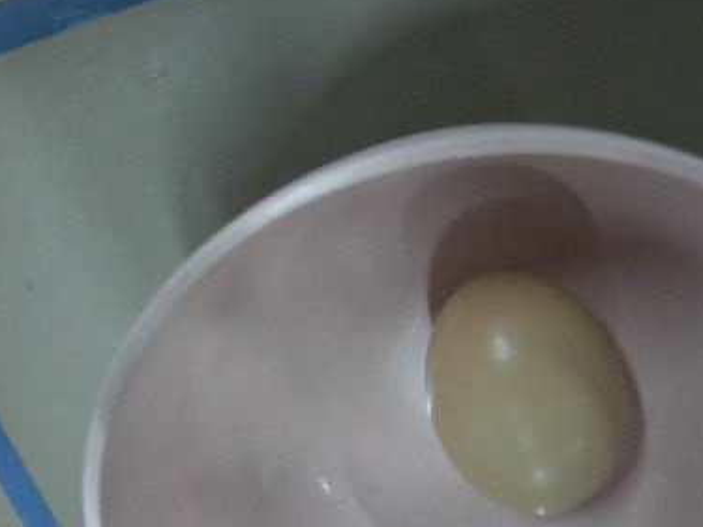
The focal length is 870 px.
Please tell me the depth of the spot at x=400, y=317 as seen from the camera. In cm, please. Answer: Around 20.5 centimetres.
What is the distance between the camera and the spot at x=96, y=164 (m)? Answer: Roughly 0.202 metres.
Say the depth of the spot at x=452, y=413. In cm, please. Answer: Approximately 18.7 centimetres.
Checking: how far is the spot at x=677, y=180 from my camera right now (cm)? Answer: The depth is 13.9 centimetres.
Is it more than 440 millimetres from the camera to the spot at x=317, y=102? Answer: no
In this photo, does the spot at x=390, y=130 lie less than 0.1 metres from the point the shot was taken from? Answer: no
